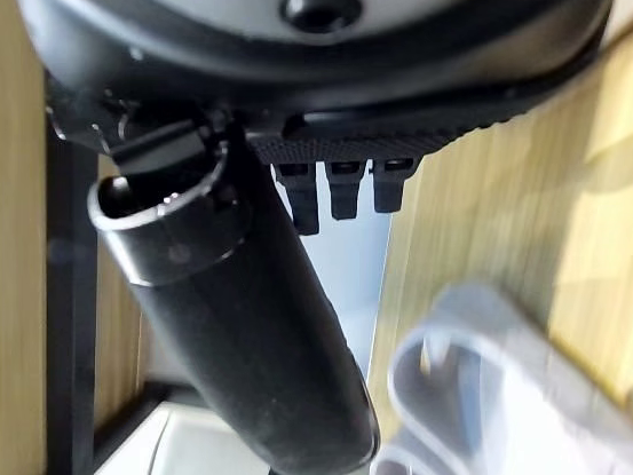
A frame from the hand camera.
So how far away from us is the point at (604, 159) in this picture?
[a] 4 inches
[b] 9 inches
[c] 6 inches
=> c
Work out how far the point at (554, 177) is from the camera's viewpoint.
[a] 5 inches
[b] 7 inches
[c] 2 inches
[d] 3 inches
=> b
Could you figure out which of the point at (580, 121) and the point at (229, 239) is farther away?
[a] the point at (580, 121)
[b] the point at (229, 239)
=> a
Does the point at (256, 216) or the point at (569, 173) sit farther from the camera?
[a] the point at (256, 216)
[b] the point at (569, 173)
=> b
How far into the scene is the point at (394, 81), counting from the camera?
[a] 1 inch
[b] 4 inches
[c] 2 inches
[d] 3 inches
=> c
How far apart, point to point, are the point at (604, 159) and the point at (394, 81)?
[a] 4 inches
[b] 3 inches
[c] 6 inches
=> c
